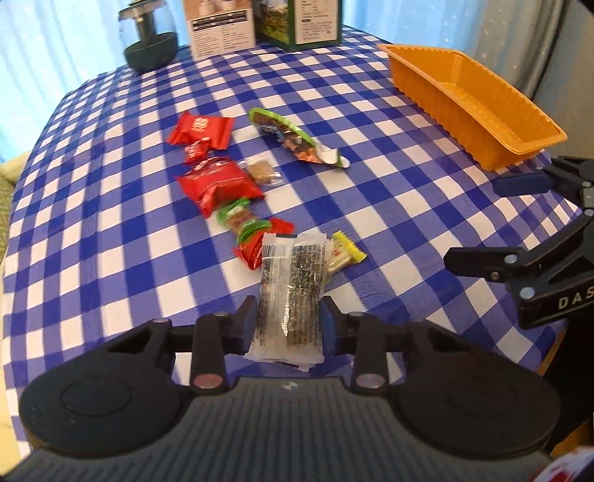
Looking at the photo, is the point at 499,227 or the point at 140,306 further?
the point at 499,227

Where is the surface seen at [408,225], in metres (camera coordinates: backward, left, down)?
(-0.231, -0.106, -0.008)

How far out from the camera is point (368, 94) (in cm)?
35.9

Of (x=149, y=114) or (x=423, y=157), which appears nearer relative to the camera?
(x=423, y=157)

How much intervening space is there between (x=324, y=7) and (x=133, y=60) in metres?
0.40

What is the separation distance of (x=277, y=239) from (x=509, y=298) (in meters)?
0.21

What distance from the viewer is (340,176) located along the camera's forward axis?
264mm

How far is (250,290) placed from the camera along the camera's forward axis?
201 millimetres

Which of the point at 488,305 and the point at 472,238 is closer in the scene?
the point at 488,305

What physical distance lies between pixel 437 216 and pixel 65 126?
602 millimetres

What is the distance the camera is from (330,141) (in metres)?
0.29

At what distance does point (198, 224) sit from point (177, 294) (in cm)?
6.6

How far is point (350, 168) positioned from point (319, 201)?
5.6cm

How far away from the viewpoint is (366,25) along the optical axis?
2.312 ft

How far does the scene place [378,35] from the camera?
0.72 m

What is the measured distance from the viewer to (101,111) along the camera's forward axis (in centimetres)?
36.9

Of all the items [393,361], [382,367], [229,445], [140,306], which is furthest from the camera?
[140,306]

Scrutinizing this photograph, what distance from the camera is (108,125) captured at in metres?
0.34

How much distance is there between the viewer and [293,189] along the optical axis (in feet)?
0.84

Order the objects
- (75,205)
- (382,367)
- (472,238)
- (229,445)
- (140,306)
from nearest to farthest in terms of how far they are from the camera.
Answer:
(229,445), (382,367), (140,306), (472,238), (75,205)

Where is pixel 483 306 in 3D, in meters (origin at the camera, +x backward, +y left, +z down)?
(-0.184, -0.162, 0.060)

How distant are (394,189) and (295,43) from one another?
0.38 meters

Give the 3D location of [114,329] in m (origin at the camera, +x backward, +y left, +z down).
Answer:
(-0.180, 0.139, 0.076)
